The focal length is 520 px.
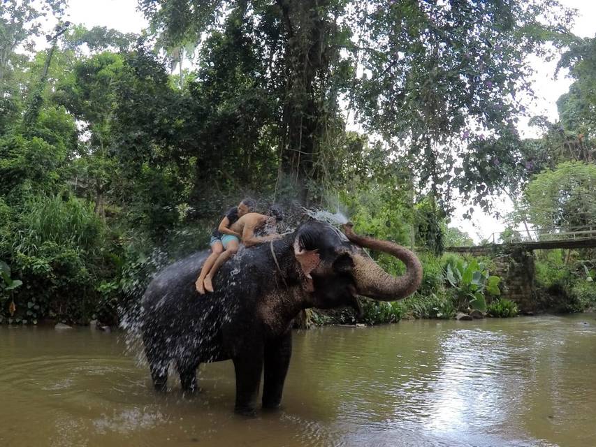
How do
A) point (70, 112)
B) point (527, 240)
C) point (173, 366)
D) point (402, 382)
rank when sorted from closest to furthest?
point (173, 366), point (402, 382), point (70, 112), point (527, 240)

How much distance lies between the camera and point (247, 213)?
4.36 meters

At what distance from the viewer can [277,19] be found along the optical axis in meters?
10.8

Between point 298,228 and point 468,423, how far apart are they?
6.42 ft

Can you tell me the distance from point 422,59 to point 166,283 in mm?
5316

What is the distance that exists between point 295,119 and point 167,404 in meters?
6.74

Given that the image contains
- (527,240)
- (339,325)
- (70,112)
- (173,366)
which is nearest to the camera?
(173,366)

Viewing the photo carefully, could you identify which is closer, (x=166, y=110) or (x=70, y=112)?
(x=166, y=110)

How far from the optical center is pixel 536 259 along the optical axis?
83.9 feet

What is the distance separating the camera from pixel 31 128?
12.9m

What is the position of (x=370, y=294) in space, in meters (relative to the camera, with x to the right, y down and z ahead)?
(0.51, 0.50, 3.66)

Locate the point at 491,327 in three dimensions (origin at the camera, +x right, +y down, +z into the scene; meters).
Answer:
(4.93, 2.66, 13.40)

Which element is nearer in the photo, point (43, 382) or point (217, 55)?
point (43, 382)

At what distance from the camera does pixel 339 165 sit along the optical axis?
398 inches

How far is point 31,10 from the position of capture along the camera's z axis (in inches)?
792

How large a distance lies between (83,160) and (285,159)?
7360mm

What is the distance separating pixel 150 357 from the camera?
4668 millimetres

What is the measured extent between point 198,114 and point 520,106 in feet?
19.4

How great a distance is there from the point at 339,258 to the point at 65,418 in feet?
7.47

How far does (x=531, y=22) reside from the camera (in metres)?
9.55

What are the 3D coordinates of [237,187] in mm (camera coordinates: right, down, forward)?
(-1255, -742, 10755)

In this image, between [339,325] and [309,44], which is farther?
[339,325]

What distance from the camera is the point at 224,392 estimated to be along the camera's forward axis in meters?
4.92
